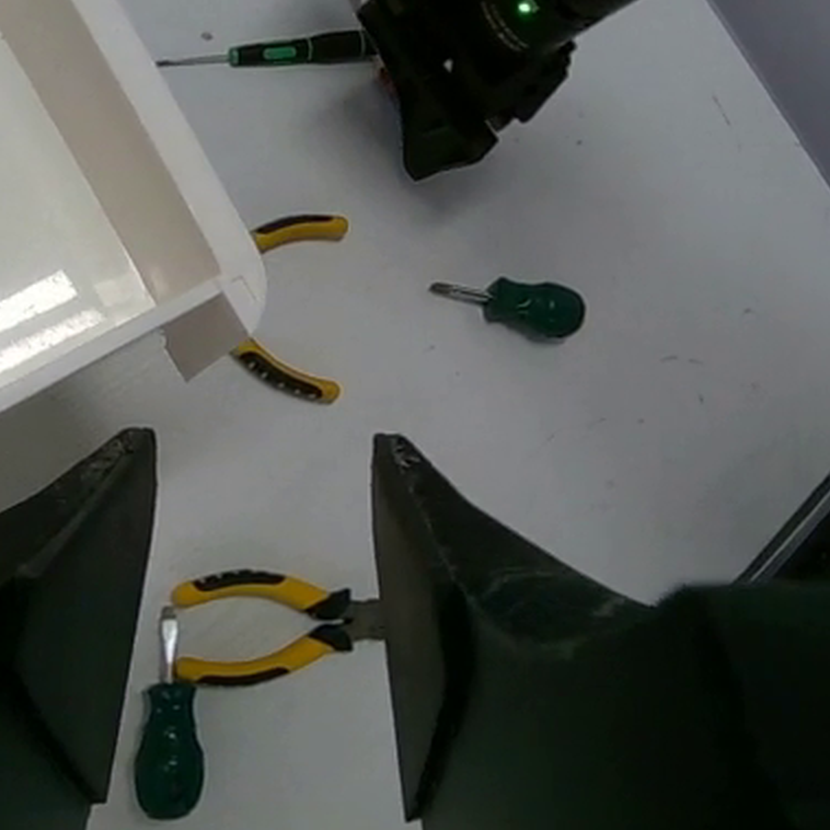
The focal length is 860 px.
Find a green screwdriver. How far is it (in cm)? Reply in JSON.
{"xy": [539, 312], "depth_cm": 52.6}
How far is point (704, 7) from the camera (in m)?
0.670
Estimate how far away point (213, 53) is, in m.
0.517
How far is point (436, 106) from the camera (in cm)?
45.6
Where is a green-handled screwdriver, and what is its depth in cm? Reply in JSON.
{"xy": [169, 767], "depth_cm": 40.6}
